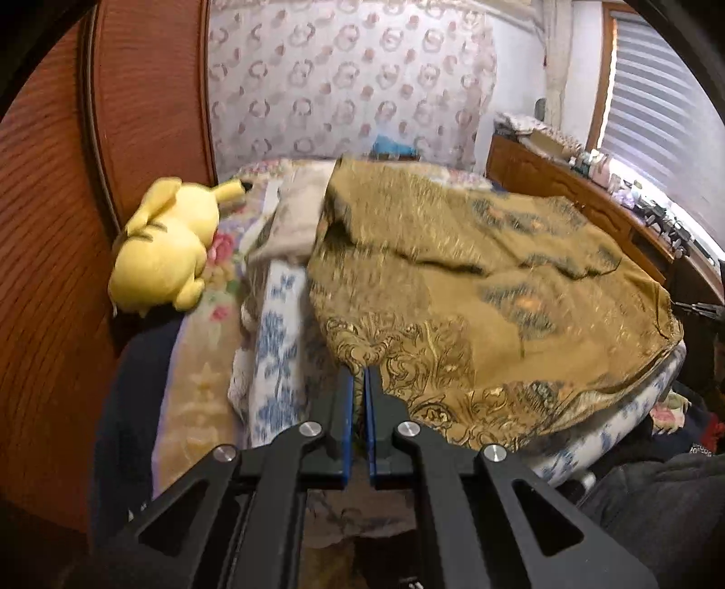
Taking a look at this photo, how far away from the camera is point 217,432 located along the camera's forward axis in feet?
1.208

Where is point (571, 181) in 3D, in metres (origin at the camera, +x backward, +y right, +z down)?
(-1.212, 1.290, -0.731)

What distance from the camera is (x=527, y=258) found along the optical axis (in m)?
0.320

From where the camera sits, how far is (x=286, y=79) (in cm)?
145.9

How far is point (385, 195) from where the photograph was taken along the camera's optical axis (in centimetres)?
35.8

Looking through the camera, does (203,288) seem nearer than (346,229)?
No

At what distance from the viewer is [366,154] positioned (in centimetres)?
197.3

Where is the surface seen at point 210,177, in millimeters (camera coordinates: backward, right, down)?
(-1056, -687, -565)

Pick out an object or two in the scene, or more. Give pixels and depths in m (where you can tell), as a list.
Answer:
- gold-brown patterned garment (476,281): 0.282 m
- yellow plush toy (167,254): 0.471 m
- wooden wardrobe (54,227)

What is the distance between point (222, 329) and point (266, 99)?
1.872m

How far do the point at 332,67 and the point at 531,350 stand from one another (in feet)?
6.992

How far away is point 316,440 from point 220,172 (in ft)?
7.777

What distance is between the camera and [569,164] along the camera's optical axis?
4.384ft

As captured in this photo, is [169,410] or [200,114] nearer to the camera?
[169,410]

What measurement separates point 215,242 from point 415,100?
6.245 ft

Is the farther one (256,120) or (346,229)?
(256,120)

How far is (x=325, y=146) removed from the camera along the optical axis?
1.890 m

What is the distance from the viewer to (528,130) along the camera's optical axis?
151.5 centimetres
